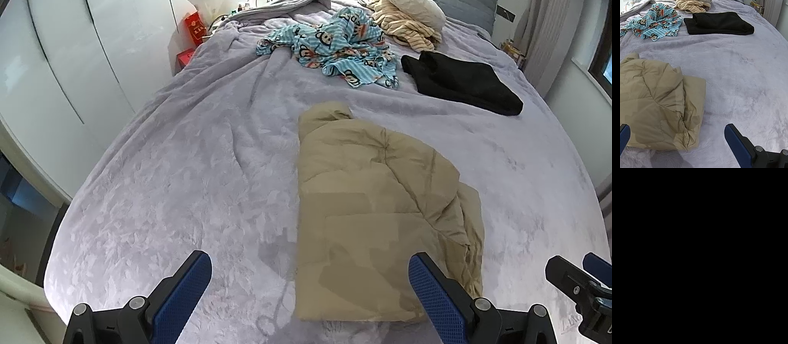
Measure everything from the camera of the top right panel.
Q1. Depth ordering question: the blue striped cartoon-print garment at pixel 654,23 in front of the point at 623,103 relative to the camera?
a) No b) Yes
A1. a

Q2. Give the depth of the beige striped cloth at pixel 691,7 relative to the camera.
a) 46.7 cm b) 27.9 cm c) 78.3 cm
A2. c

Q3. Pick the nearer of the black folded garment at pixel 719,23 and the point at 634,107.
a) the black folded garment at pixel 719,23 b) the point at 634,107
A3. b

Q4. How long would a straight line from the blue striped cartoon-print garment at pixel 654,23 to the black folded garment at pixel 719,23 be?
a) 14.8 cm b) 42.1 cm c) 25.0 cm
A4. b

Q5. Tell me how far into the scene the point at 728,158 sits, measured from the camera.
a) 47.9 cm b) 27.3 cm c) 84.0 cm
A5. b

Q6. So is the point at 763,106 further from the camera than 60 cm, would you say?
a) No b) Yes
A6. a

